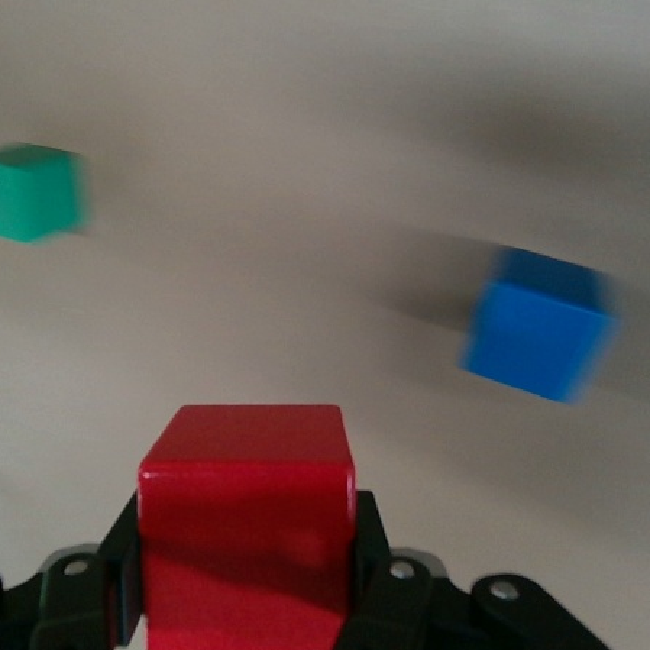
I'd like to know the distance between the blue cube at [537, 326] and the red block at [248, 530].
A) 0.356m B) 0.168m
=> B
